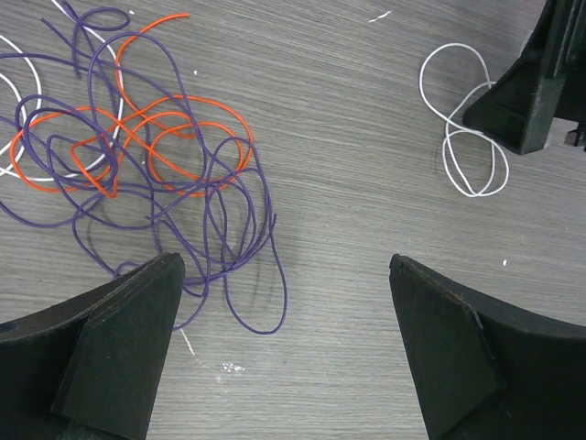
depth at the point at (560, 368): 5.7 cm
nearest pick (the point at (408, 414), the point at (539, 22)): the point at (539, 22)
the point at (552, 285) z-depth: 33.6 cm
